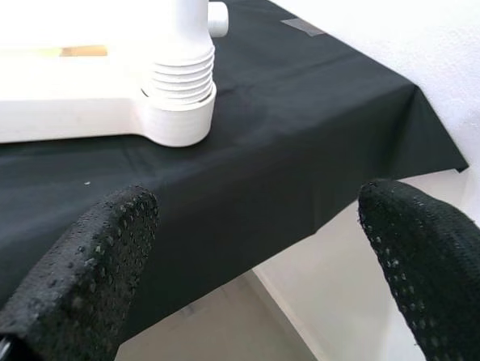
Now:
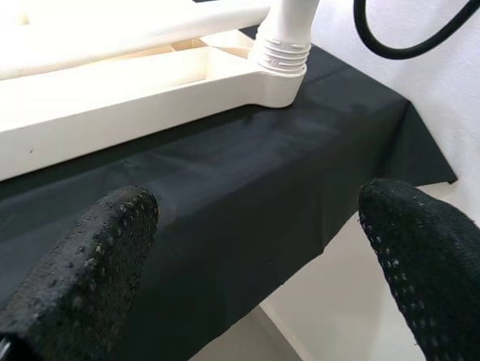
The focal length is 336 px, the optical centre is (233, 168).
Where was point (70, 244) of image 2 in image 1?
on the gripper
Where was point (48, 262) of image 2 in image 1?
on the gripper
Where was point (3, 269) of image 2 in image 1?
out of view
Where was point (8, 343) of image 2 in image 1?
on the gripper
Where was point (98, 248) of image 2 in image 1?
on the gripper
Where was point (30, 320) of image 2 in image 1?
on the gripper
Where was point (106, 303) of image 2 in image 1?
on the gripper
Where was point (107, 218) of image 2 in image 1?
on the gripper
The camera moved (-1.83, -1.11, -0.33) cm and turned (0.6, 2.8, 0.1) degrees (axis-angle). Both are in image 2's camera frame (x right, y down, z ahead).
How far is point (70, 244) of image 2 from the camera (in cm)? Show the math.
Same point in image 1: it moves with the camera, so can't triangulate
Depth ≈ 6.5 cm
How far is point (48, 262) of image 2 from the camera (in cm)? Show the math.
Same point in image 1: it moves with the camera, so can't triangulate
Depth ≈ 6.2 cm
